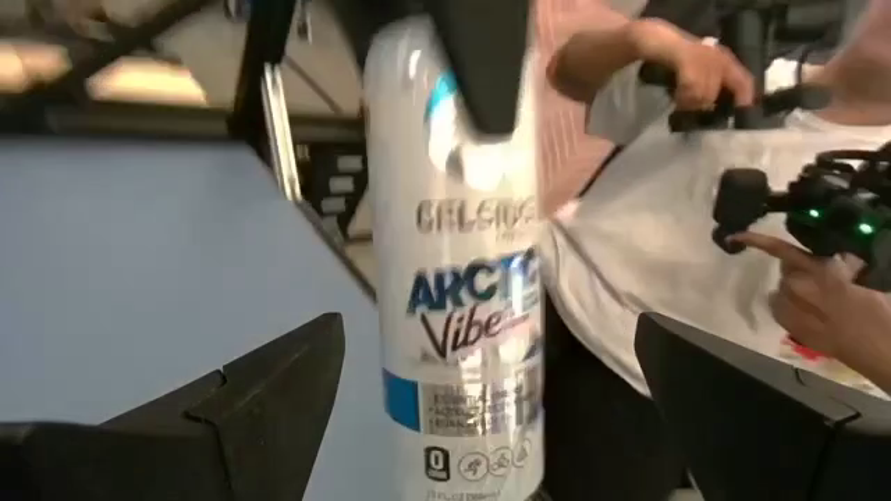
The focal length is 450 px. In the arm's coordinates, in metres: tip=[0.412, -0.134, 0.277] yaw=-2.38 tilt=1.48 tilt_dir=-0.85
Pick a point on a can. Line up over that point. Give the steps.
Can: pixel (467, 291)
Spot straight below the gripper: (491, 333)
Gap right in the picture ≈ -0.010 m
Gap up in the picture ≈ 0.001 m
Picture right, in the arm's axes = (cos(yaw), sin(yaw)) = (cos(-2.38), sin(-2.38)) = (-0.724, -0.690)
Picture up, in the arm's axes = (-sin(yaw), cos(yaw)) = (0.690, -0.724)
Move = gap right × picture right + gap up × picture up = -0.010 × (-0.724, -0.690) + 0.001 × (0.690, -0.724) = (0.008, 0.006) m
Target = tip + move = (0.412, -0.134) + (0.008, 0.006) = (0.420, -0.128) m
Length of the move = √(0.008² + 0.006²) = 0.010 m
Already lined up (within 0.02 m)? 0.010 < 0.02, so yes
